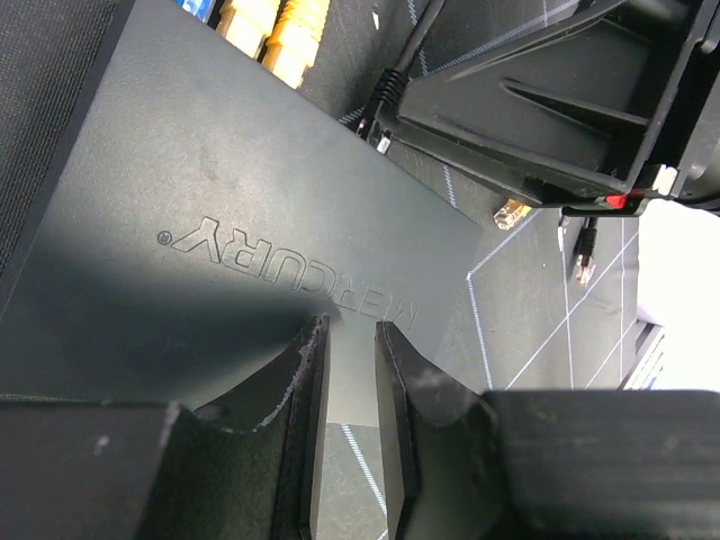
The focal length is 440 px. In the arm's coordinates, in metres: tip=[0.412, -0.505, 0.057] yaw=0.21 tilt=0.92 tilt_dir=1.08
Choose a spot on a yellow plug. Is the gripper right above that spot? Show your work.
Yellow plug: pixel (294, 44)
Going straight down, the gripper lands at: (332, 318)
Offset right in the image ≈ -0.010 m
Offset up in the image ≈ 0.089 m
Image right, in the arm's axes = (cos(yaw), sin(yaw)) = (cos(0.21), sin(0.21)) = (0.978, 0.208)
Image up, in the arm's axes = (-sin(yaw), cos(yaw)) = (-0.208, 0.978)
Move = offset right × image right + offset up × image up = -0.010 × (0.978, 0.208) + 0.089 × (-0.208, 0.978) = (-0.028, 0.085) m
Target = tip + move = (0.412, -0.505) + (-0.028, 0.085) = (0.384, -0.420) m
Distance to move = √((-0.028)² + 0.085²) = 0.089 m
Lined up (within 0.02 m)? 0.089 ≥ 0.02, so no
